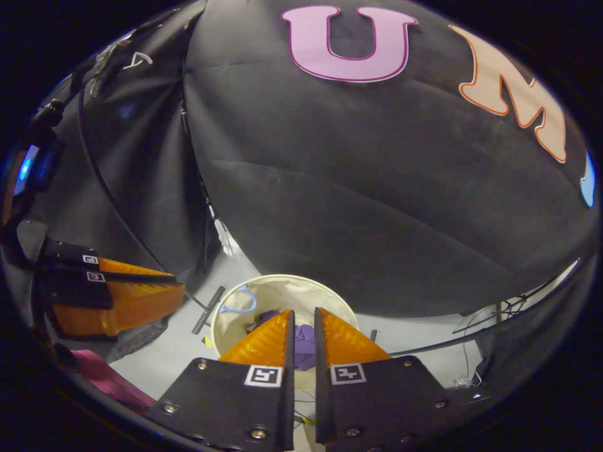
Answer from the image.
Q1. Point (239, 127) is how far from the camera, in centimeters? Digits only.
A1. 43.9

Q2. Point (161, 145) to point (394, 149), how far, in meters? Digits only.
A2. 0.649

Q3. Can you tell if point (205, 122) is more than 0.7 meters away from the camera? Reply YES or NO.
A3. NO

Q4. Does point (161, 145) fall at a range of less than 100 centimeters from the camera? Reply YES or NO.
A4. YES

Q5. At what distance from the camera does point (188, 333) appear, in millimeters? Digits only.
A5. 759

